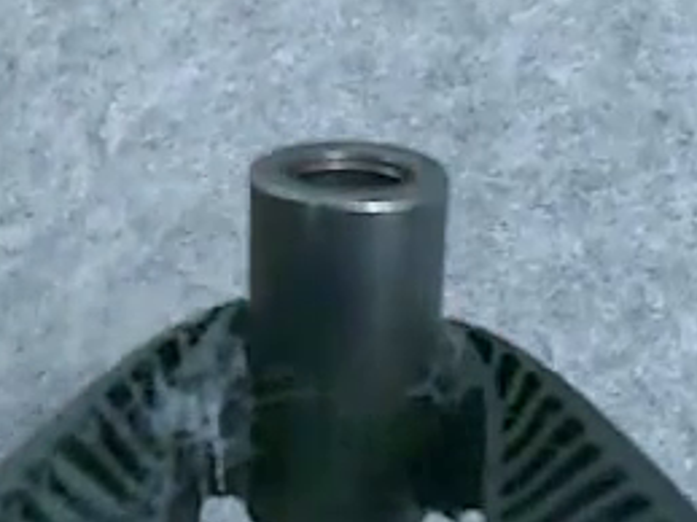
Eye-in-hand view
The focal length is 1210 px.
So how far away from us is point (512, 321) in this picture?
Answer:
23.0cm.
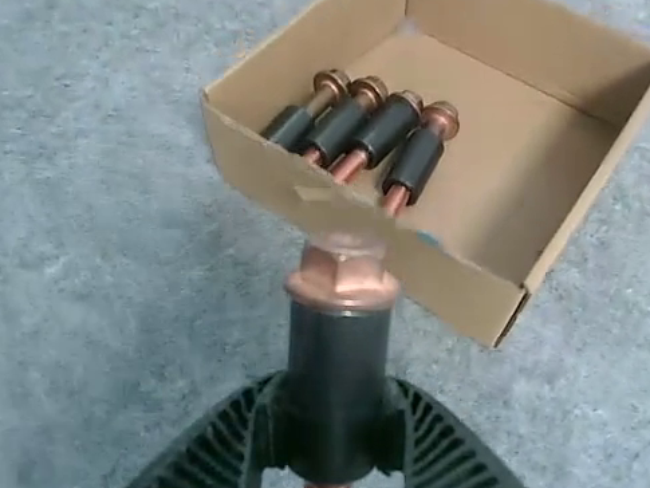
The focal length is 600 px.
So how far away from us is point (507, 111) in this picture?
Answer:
31.9cm.
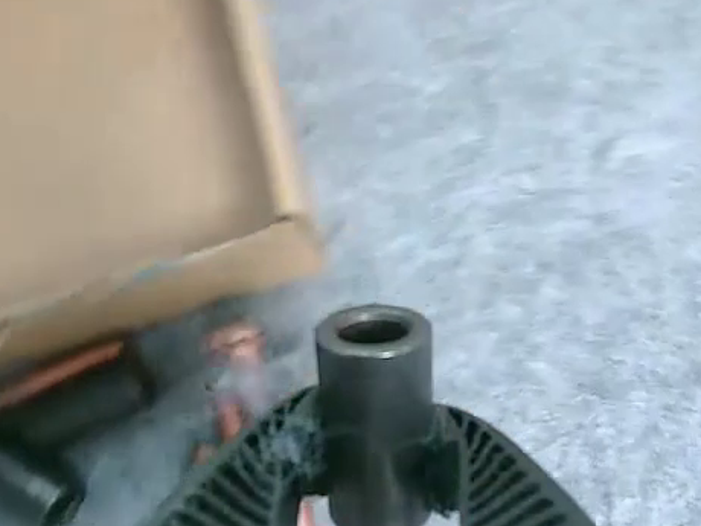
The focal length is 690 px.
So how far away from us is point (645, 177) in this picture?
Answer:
21.9cm.
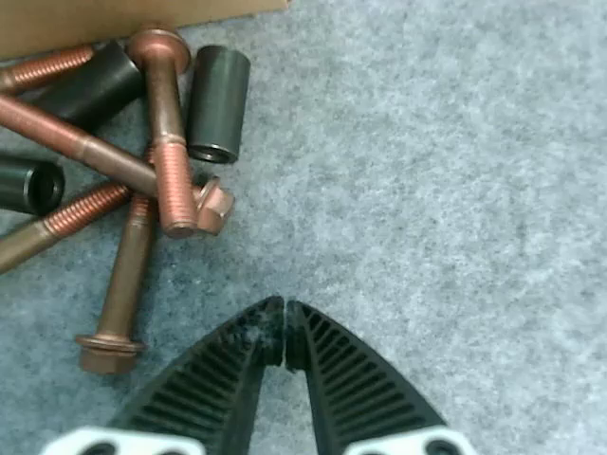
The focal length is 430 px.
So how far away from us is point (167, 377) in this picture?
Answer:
9.0cm.
